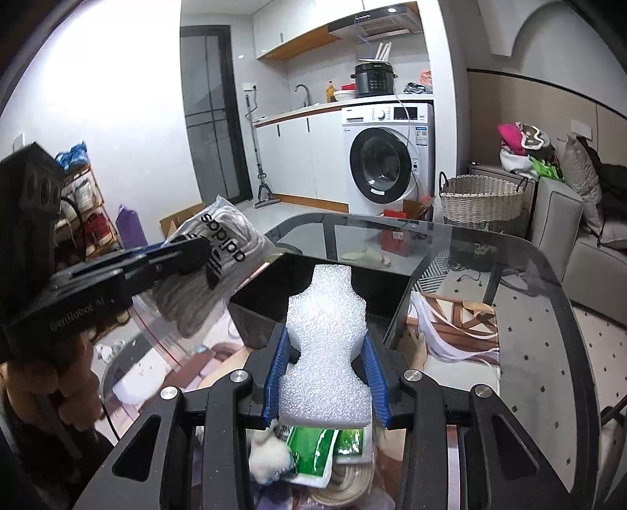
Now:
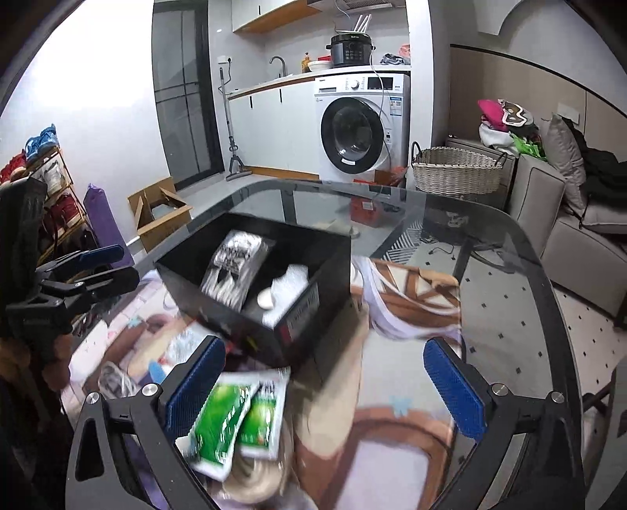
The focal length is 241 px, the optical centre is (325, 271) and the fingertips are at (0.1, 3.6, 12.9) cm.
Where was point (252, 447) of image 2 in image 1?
[347, 456]
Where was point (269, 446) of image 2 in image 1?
[362, 453]
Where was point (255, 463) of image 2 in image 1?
[346, 471]
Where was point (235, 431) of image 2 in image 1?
[331, 445]
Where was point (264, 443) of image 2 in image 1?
[357, 451]
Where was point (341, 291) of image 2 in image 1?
[403, 322]
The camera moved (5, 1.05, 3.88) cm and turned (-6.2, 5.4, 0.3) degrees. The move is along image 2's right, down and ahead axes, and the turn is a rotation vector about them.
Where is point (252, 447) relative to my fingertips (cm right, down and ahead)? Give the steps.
In image 1: (347, 456)
Lens distortion: too large to triangulate
Depth ≈ 11.9 cm
Right of the camera ≈ -4.7 cm
Down from the camera ≈ 11.3 cm
From the fingertips = (right, down, depth) - fingertips = (-4.7, 11.3, 11.9) - (0.1, 3.6, 12.9) = (-4.8, 7.7, -1.0) cm
Between the fingers? no
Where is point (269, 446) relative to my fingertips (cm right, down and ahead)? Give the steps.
In image 1: (362, 453)
Lens distortion: too large to triangulate
Depth ≈ 11.9 cm
Right of the camera ≈ -3.5 cm
Down from the camera ≈ 11.0 cm
From the fingertips = (right, down, depth) - fingertips = (-3.5, 11.0, 11.9) - (0.1, 3.6, 12.9) = (-3.6, 7.4, -1.0) cm
Between the fingers? no
